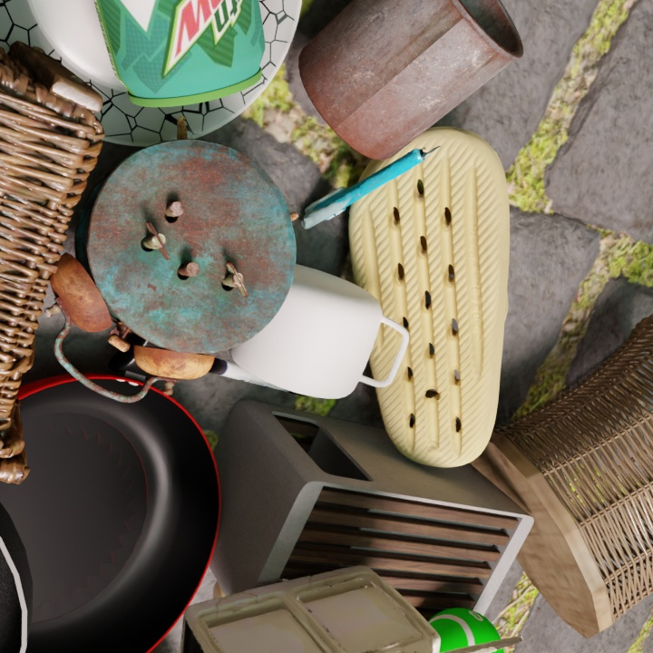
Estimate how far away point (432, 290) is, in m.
0.58
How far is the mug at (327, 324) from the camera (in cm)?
56.3
